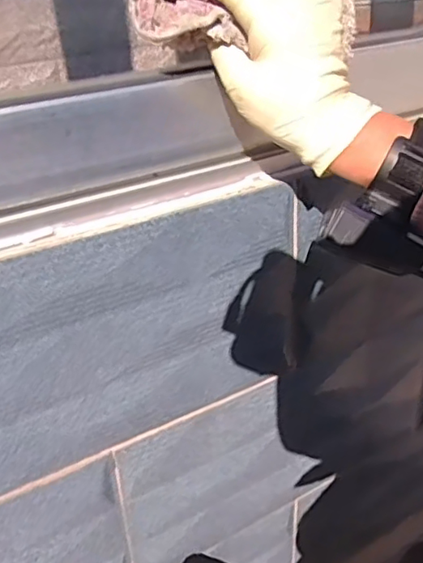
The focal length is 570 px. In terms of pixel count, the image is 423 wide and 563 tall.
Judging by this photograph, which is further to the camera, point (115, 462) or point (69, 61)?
point (69, 61)

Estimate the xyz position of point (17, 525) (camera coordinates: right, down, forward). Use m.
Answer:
(-0.157, 0.197, 0.468)

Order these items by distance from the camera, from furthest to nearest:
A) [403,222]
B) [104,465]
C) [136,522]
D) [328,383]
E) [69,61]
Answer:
1. [69,61]
2. [328,383]
3. [136,522]
4. [104,465]
5. [403,222]

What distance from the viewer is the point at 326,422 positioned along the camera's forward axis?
0.65m

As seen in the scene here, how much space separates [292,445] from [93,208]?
35.6 centimetres

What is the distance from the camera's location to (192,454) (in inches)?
21.35

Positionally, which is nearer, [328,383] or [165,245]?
[165,245]

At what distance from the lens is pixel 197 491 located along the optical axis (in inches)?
22.35

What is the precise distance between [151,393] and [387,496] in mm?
531

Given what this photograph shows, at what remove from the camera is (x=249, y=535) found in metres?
0.66

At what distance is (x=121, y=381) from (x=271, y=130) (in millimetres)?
230

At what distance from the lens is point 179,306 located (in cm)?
46.4

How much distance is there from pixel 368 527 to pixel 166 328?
58.2 cm

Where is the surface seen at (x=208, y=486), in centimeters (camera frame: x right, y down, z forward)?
(-0.3, 20.3, 57.3)

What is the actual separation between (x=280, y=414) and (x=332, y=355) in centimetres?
8.1

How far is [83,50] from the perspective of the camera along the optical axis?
1331mm

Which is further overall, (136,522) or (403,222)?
(136,522)

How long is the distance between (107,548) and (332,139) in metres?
0.42

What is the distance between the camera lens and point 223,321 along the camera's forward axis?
1.611 feet

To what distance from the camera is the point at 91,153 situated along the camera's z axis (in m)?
0.40

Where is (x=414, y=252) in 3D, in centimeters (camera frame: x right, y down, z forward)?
(13.8, -2.0, 39.2)

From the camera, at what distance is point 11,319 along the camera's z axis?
394mm

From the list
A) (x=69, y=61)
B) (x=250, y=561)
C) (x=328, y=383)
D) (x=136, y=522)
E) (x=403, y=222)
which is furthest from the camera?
(x=69, y=61)
